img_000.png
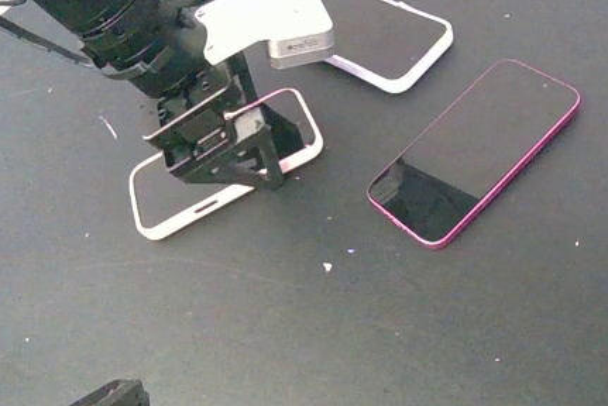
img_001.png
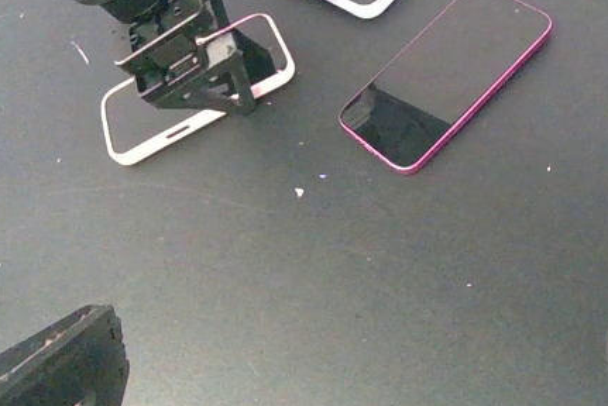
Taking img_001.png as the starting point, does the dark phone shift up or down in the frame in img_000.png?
down
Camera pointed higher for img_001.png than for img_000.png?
no
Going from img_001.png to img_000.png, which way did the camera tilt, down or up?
up
